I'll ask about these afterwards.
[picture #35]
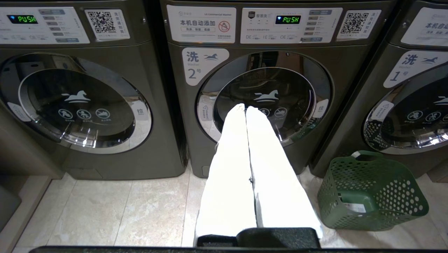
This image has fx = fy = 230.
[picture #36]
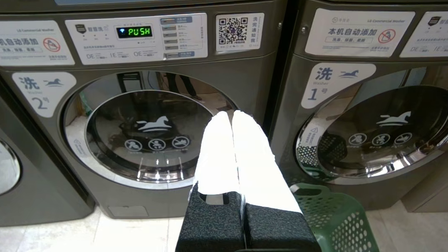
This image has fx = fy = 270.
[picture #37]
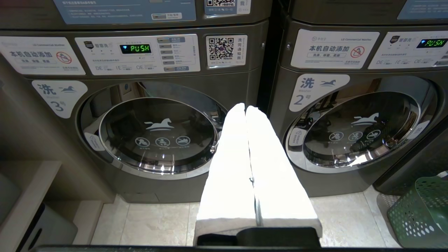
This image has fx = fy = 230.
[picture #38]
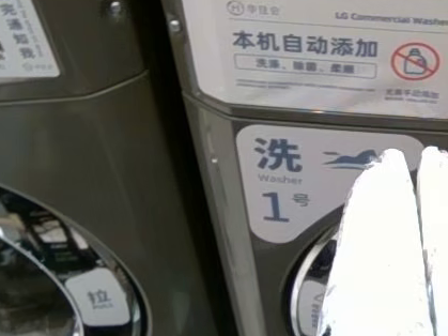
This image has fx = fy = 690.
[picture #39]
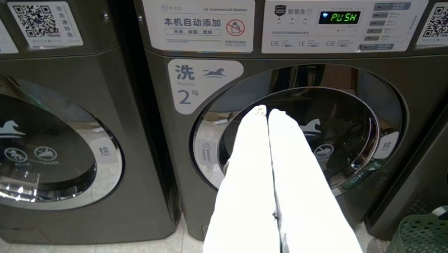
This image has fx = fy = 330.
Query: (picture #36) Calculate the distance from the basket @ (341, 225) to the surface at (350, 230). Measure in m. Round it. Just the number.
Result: 0.08
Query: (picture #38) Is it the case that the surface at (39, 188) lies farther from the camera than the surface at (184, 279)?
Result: no
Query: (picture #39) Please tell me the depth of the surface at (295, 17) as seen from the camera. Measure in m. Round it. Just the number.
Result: 0.58
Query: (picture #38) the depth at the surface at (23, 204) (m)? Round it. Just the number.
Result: 0.69
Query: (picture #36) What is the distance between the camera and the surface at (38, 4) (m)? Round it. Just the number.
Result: 0.49
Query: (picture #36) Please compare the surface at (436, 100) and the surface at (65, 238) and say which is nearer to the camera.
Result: surface at (436, 100)
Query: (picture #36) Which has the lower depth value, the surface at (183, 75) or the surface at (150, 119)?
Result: surface at (183, 75)
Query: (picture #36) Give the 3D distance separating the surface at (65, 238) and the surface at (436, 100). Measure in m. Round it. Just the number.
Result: 1.50
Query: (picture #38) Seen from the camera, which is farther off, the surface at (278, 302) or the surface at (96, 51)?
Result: surface at (278, 302)
